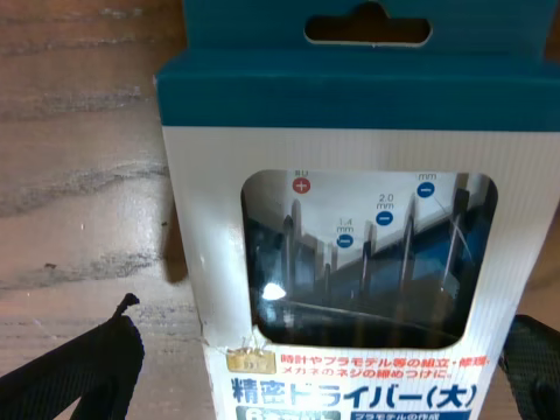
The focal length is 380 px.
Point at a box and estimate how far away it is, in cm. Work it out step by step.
Location: (372, 156)
Edge pixels: (177, 210), (554, 210)
Apparent size = 554 - 177 = 377 px
Actual size ≈ 7.4 cm
Distance from the camera = focal length * actual size / apparent size = 380 * 7.4 / 377 = 7.5 cm
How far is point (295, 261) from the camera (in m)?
0.093
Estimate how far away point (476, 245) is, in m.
0.081
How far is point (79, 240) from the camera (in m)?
0.103
